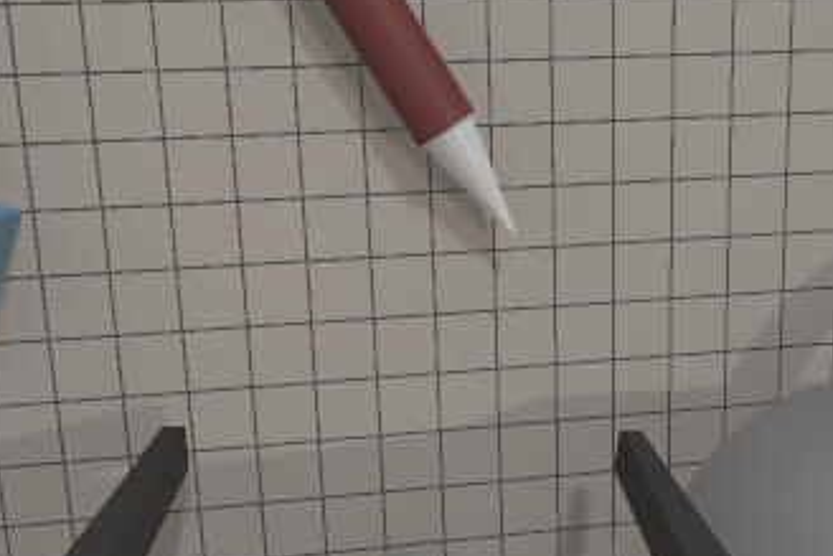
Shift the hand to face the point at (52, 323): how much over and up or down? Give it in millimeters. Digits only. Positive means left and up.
[58, 18]
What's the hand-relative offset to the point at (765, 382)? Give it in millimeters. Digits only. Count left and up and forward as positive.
[-67, 1, 16]
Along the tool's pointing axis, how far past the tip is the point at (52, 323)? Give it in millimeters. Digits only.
9
